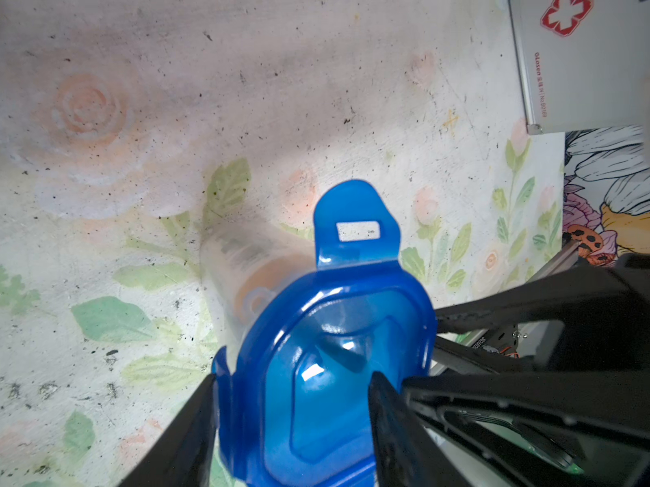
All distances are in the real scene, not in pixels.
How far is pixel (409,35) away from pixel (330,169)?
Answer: It's about 144 millimetres.
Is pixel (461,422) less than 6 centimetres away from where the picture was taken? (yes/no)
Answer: no
